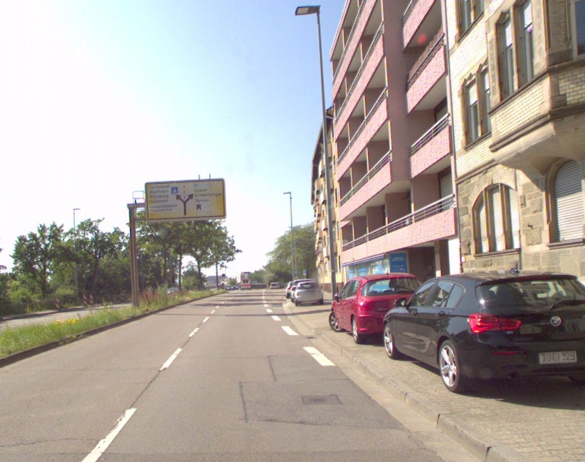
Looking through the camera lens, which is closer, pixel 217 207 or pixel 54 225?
pixel 217 207

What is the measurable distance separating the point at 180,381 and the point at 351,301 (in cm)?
507

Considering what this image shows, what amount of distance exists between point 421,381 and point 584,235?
6.76 metres

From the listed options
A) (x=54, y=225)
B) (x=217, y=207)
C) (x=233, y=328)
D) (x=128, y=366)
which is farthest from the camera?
(x=54, y=225)

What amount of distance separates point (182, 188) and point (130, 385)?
68.7 ft

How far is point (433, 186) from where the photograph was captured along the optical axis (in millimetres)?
22680

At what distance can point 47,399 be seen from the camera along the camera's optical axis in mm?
6220

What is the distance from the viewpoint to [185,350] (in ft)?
36.8

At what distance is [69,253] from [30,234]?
12.8 feet

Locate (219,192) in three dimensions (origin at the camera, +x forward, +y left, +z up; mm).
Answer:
(27346, 4218, 2067)

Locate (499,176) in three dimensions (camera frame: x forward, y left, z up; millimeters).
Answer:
(14963, -5588, 1413)

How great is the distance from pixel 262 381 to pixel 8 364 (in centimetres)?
553

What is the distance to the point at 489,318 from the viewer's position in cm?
594

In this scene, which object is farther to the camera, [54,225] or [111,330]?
[54,225]

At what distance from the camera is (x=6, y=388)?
6.90 m

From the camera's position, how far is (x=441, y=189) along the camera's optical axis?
2256 centimetres

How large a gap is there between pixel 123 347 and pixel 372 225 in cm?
2156

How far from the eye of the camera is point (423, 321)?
7.06m

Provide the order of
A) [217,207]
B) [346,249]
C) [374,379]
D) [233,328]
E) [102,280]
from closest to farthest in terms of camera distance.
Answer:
[374,379] → [233,328] → [217,207] → [346,249] → [102,280]

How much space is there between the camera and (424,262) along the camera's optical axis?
26.6 m

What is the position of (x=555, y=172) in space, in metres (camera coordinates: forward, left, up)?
(12.76, -5.95, 1.27)

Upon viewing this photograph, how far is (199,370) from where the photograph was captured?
333 inches

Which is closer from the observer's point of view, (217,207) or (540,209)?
(540,209)
